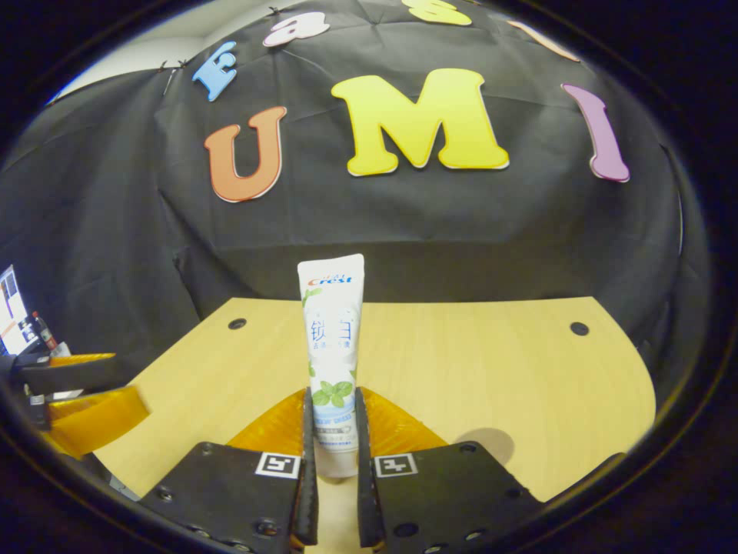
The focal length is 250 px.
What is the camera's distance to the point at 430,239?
533 mm

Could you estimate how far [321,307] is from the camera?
127 mm

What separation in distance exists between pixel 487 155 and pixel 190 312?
1099 millimetres

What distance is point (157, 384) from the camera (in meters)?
0.342

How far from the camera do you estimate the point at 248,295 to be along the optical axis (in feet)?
2.403

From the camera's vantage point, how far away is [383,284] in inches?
23.87

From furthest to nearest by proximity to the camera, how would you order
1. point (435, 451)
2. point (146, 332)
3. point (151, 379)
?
point (146, 332) → point (151, 379) → point (435, 451)

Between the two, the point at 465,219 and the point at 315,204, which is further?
the point at 315,204

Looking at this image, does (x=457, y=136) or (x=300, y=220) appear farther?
(x=300, y=220)

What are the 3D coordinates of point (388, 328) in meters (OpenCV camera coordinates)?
(0.043, 0.121, 0.510)

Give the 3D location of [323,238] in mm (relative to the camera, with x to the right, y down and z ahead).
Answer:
(-111, -109, 593)

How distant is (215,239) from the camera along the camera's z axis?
67.4 centimetres

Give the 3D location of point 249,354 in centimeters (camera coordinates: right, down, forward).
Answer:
(-25.2, 18.8, 46.0)

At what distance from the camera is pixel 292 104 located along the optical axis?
1.571ft

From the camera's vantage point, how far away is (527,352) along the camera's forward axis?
37.1 cm

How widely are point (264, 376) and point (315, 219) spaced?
421mm

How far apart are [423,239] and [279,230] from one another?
368 millimetres

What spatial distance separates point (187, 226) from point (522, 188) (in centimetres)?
98.5

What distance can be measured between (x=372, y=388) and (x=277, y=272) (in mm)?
464

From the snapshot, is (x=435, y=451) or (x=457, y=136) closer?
(x=435, y=451)

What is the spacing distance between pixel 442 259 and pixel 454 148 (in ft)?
0.930

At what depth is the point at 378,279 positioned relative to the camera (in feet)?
1.983

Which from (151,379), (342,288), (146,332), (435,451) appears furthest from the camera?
(146,332)
